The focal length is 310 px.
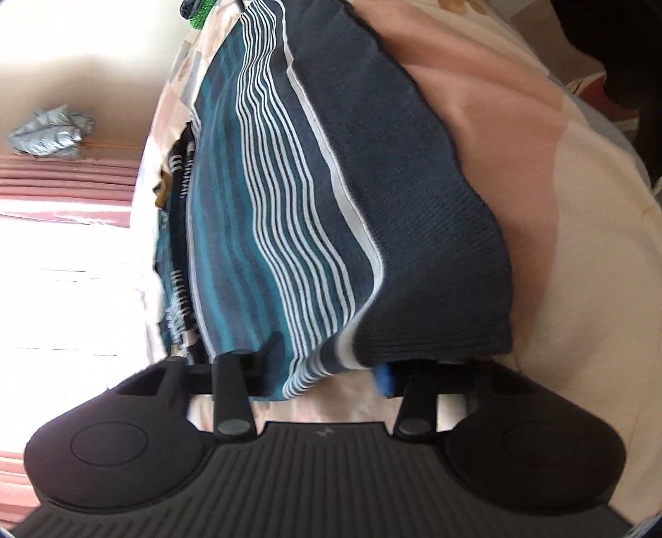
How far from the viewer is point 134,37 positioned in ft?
4.013

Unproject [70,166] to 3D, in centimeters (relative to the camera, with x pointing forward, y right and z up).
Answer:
(151.3, -176.8, 67.8)

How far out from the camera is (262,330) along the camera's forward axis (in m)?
0.203

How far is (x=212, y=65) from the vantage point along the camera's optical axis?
13.64 inches

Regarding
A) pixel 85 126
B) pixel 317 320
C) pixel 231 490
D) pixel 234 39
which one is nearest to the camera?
pixel 231 490

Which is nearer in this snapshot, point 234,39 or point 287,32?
point 287,32

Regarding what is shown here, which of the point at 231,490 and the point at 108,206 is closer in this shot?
the point at 231,490

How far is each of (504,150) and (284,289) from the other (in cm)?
13.8

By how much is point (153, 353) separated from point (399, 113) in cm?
90.9

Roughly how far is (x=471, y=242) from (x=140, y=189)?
1317 millimetres

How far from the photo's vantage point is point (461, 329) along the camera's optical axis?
85 millimetres

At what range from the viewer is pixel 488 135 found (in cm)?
8.8

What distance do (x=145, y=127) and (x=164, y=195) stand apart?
2.053 metres

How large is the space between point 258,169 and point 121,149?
7.647 feet

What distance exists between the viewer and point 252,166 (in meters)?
0.216

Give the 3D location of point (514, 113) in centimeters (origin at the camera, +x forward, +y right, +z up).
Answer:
(8.1, 6.4, 5.1)

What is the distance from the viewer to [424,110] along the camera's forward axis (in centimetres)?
10.5

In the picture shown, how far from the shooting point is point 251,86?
0.750ft

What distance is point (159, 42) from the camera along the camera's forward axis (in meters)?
1.341

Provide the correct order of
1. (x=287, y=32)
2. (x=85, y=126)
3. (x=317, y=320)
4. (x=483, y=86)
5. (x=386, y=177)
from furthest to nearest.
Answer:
(x=85, y=126)
(x=287, y=32)
(x=317, y=320)
(x=386, y=177)
(x=483, y=86)

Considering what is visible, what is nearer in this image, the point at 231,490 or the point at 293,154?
the point at 231,490

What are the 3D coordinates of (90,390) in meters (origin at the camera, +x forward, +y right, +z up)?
(1.788, -1.889, -1.023)

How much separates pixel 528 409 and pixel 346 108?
5.65 inches
